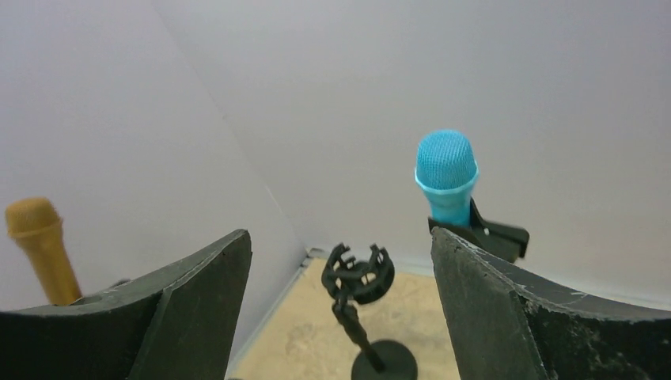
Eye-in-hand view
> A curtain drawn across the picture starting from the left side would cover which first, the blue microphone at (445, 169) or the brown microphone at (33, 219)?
The brown microphone.
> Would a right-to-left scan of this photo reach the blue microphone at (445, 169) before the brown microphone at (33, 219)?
Yes.
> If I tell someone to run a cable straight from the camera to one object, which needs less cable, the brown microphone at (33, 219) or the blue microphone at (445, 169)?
The blue microphone.
